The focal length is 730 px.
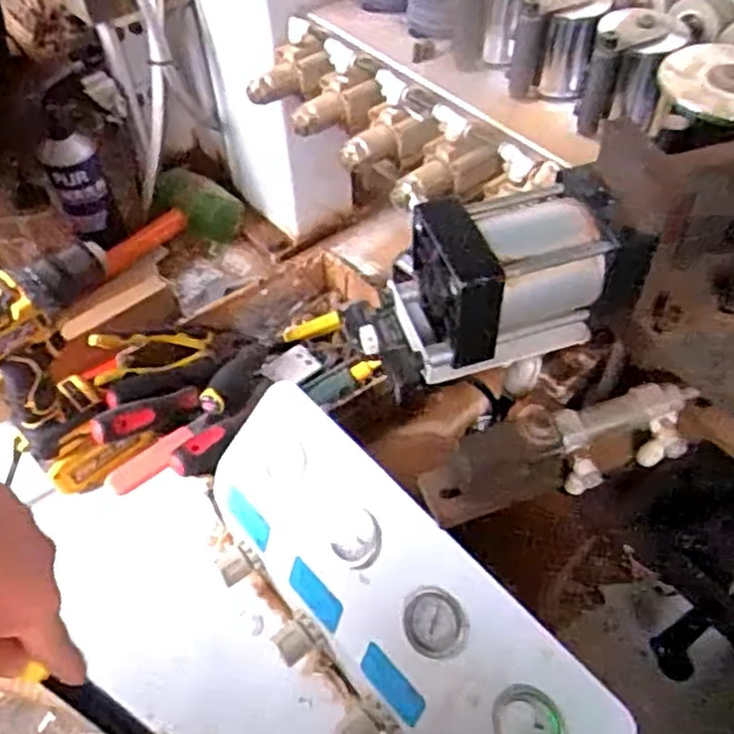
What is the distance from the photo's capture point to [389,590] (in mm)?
543

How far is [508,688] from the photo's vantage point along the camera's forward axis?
1.608 feet

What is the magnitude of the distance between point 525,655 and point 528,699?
0.027 metres

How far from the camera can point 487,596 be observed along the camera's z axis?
0.506m

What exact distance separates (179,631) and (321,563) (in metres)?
0.192

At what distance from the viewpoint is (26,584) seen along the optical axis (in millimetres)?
386

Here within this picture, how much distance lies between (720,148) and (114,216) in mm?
767

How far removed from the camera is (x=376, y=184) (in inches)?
40.43

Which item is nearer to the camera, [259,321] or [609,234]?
[609,234]

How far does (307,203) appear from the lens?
3.258ft

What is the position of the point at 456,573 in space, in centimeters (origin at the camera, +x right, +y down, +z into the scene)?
(6.3, 14.7, 52.0)

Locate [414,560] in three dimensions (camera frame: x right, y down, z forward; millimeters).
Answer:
(35, 142, 538)

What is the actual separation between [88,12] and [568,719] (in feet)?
2.789

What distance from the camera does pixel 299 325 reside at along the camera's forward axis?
0.850 m

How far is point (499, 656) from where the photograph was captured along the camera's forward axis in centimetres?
49.7

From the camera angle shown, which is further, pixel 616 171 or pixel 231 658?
pixel 231 658

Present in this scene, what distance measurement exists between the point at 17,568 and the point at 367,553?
25.6 cm

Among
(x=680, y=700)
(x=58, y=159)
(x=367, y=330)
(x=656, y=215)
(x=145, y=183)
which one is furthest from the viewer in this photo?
(x=145, y=183)

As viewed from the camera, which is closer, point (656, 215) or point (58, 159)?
point (656, 215)

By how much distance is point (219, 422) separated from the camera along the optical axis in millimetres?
723

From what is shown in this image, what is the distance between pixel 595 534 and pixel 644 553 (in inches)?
1.84

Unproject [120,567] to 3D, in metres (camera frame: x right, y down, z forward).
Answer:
(-0.240, 0.196, 0.714)

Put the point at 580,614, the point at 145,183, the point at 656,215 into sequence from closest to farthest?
the point at 656,215 < the point at 580,614 < the point at 145,183
